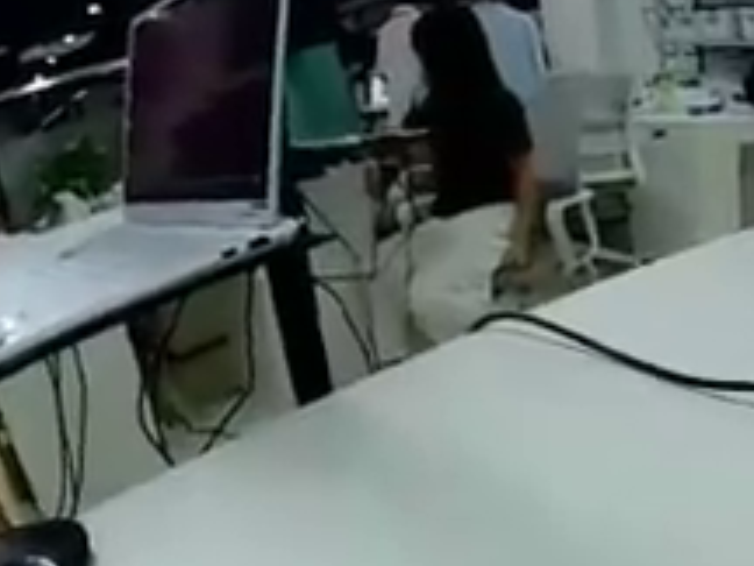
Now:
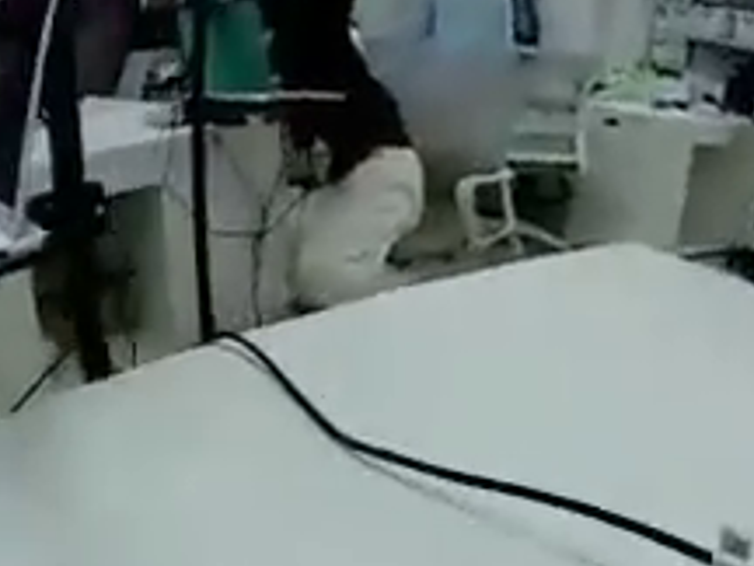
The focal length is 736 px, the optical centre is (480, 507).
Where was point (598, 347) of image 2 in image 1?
out of view
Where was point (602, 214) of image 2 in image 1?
[669, 226]
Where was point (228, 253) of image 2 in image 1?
[338, 298]
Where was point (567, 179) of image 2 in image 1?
[626, 197]
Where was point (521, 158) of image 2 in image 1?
[591, 179]
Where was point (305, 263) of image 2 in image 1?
[417, 298]
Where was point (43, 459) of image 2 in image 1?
[365, 439]
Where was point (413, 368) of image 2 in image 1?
[692, 327]
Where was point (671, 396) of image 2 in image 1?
out of view
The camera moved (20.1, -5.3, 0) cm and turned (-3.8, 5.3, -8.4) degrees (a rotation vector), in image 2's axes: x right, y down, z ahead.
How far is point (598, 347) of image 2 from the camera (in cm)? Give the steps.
Same point in image 1: out of view, so can't triangulate
Estimated depth ≈ 65.2 cm
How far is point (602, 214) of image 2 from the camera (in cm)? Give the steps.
Same point in image 1: (669, 226)
Lens distortion: too large to triangulate
Estimated depth ≈ 314.5 cm
